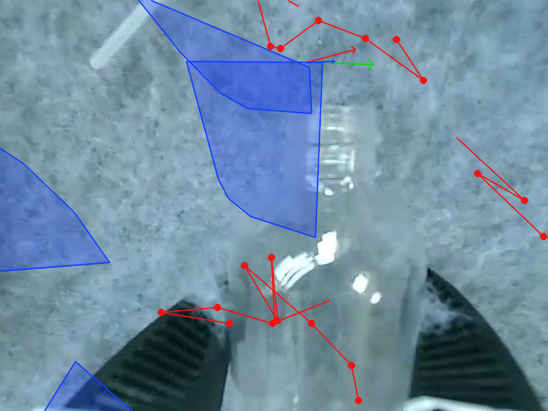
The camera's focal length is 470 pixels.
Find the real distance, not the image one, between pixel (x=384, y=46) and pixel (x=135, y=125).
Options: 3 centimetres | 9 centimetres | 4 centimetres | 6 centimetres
6 centimetres
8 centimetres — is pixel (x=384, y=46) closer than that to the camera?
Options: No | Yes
No
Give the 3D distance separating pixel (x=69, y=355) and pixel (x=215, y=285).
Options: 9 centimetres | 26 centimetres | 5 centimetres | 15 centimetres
5 centimetres
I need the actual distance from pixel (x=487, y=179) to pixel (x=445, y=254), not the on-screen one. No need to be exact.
2 centimetres
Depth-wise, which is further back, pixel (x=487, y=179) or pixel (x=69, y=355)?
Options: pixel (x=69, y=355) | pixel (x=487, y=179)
pixel (x=69, y=355)
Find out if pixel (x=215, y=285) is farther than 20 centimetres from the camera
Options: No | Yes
No
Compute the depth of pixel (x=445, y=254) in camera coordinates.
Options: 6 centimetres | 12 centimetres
12 centimetres
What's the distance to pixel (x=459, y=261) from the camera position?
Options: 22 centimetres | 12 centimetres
12 centimetres
